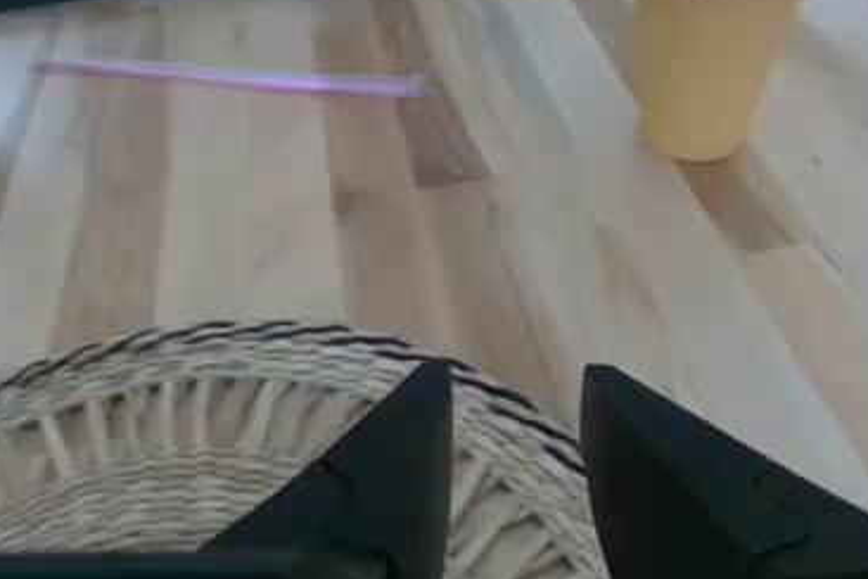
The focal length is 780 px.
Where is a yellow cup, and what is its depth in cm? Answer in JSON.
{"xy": [717, 32], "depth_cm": 32.3}
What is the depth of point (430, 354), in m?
0.309
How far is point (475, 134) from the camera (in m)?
0.412
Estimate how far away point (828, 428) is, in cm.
27.5
